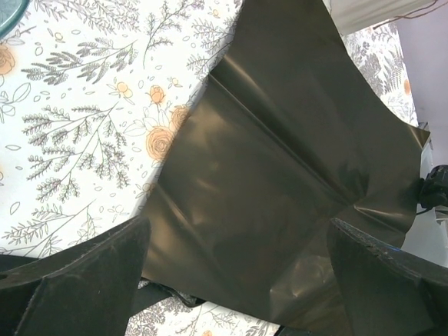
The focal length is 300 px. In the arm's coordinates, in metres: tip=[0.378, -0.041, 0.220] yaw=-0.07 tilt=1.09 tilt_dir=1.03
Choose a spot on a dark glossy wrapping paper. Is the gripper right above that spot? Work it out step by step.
Dark glossy wrapping paper: pixel (289, 145)
Going straight down, the gripper lands at: (107, 209)
Gap right in the image ≈ 0.271 m
Gap up in the image ≈ 0.094 m
Image right, in the arm's axes = (cos(yaw), sin(yaw)) = (cos(-0.07), sin(-0.07)) = (0.998, -0.070)
Image up, in the arm's axes = (-sin(yaw), cos(yaw)) = (0.070, 0.998)
Move = gap right · image right + gap up · image up = 0.271 · (0.998, -0.070) + 0.094 · (0.070, 0.998) = (0.277, 0.075) m
Goal = tip + move = (0.378, -0.041) + (0.277, 0.075) = (0.655, 0.034) m
Length of the move = √(0.277² + 0.075²) = 0.287 m
Lined up (within 0.02 m)? 0.287 ≥ 0.02, so no
